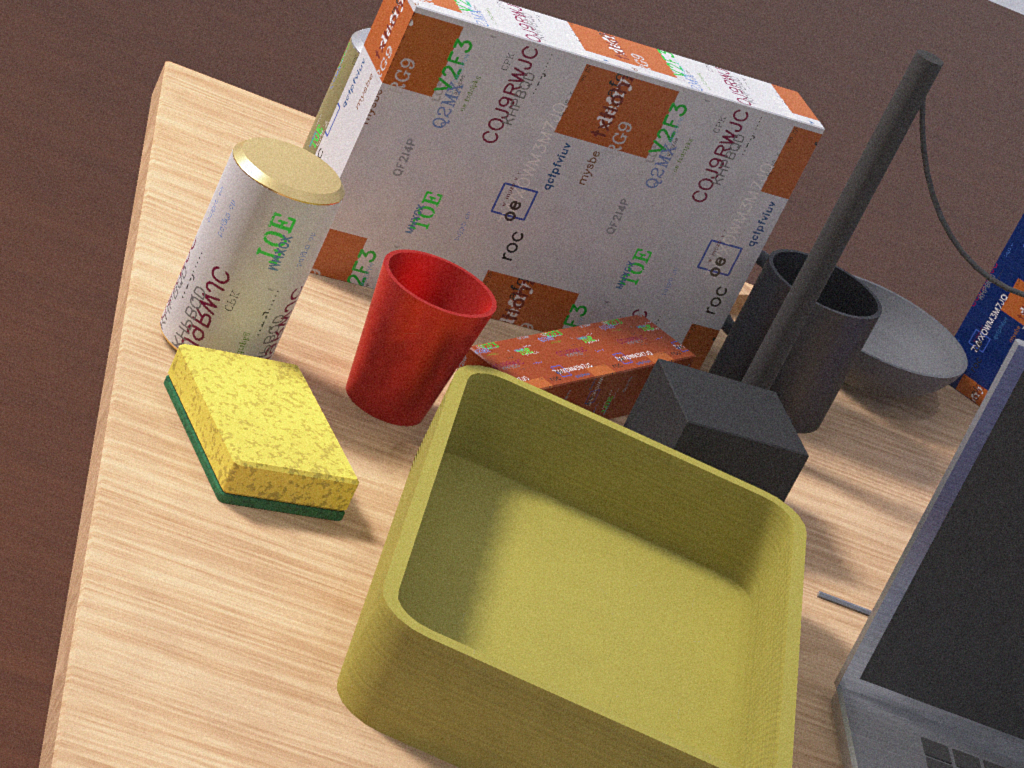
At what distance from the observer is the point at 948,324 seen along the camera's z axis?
4.668 meters

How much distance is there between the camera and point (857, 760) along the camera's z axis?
5.158 feet

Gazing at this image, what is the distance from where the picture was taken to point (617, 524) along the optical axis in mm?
1705

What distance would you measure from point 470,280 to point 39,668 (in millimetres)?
1258

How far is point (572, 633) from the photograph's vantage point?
1.579m

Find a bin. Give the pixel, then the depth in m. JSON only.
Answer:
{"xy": [577, 597], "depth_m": 1.615}

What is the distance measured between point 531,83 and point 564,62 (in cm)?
2.3

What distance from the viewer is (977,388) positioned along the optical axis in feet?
6.891

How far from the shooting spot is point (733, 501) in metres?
1.691

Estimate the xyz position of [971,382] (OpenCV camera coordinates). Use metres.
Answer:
(0.323, -0.001, 2.102)

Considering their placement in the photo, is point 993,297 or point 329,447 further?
point 993,297

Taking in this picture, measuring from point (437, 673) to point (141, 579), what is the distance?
157 millimetres

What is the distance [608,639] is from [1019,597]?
22.6 centimetres

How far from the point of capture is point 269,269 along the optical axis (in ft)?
5.361

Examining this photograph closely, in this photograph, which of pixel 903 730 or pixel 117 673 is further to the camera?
pixel 903 730

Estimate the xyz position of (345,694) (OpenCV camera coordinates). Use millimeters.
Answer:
(-80, 149, 1433)

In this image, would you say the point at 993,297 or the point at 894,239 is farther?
the point at 894,239

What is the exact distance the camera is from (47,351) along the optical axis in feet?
11.114

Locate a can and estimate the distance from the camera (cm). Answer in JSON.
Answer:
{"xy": [253, 249], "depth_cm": 162.8}
